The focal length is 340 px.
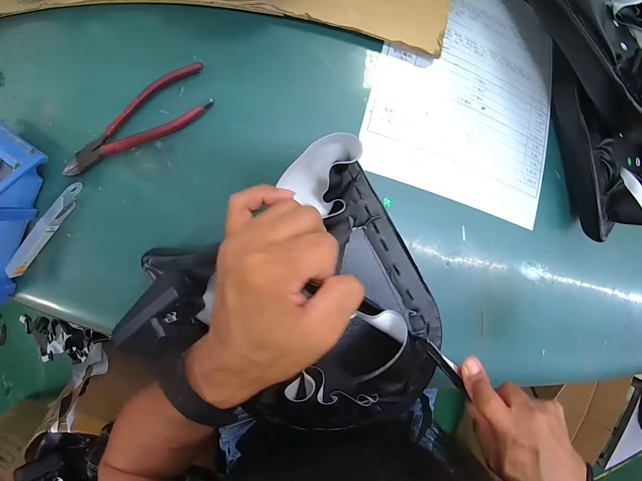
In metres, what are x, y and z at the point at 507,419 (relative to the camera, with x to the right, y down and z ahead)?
(0.126, 0.122, 0.183)

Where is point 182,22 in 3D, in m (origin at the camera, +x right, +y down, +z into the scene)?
(-0.133, -0.208, 0.256)

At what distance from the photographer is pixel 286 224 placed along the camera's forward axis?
178 millimetres

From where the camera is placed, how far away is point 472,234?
1.005ft

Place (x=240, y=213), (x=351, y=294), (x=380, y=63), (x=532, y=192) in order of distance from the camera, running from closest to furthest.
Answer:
(x=351, y=294)
(x=240, y=213)
(x=380, y=63)
(x=532, y=192)

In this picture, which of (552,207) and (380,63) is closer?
(380,63)

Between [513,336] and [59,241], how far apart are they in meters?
0.483

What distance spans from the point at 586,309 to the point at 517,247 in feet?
0.539

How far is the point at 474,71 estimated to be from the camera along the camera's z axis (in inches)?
11.55

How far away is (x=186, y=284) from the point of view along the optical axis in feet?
0.726

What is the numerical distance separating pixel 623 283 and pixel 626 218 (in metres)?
0.176

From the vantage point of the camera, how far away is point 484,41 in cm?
29.4

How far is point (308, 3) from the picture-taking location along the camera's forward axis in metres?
0.252

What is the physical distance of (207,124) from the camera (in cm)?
26.9

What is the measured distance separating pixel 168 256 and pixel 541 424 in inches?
11.96

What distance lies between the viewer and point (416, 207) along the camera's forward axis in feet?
0.973

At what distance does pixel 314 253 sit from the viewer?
6.84 inches

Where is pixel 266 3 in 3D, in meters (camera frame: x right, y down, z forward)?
(-0.050, -0.213, 0.249)

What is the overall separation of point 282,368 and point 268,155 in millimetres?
177

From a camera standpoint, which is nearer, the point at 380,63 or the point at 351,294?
the point at 351,294

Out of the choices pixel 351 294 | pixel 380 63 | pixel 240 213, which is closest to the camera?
pixel 351 294

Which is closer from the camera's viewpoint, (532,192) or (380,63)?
(380,63)

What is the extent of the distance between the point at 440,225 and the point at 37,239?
380 mm
